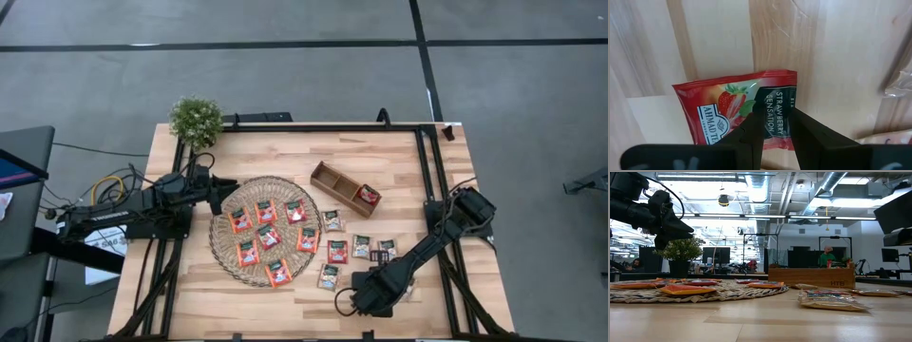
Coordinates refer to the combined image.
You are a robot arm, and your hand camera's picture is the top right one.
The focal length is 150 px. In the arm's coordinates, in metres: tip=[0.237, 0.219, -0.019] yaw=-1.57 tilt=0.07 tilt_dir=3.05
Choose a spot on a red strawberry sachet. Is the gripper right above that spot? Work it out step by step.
Red strawberry sachet: at (723, 108)
Spot straight below the gripper: (776, 111)
Offset right in the image ≈ -0.034 m
Offset up in the image ≈ 0.010 m
Image right, in the arm's axes = (cos(yaw), sin(yaw)) = (cos(-1.57), sin(-1.57)) = (0.001, -1.000)
Image up, in the arm's axes = (-sin(yaw), cos(yaw)) = (1.000, 0.001)
Move = offset right × image right + offset up × image up = -0.034 × (0.001, -1.000) + 0.010 × (1.000, 0.001) = (0.010, 0.034) m
Goal = tip + move = (0.237, 0.219) + (0.010, 0.034) = (0.247, 0.253) m
Distance to move = √(0.010² + 0.034²) = 0.035 m
Lined up (within 0.02 m)? 0.035 ≥ 0.02, so no
